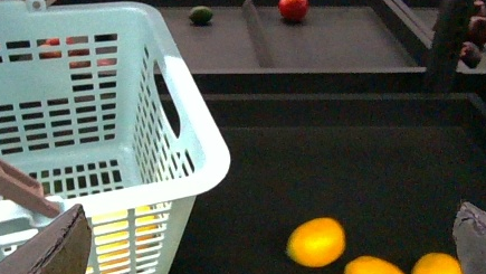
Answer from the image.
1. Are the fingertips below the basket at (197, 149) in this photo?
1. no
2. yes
2
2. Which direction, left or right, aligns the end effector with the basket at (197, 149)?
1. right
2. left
2
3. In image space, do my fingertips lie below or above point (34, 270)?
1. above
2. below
1
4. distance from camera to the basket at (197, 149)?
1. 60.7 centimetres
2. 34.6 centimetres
2
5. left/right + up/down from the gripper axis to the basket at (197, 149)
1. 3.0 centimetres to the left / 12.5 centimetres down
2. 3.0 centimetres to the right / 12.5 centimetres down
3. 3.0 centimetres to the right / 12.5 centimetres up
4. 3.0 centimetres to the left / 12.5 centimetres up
1
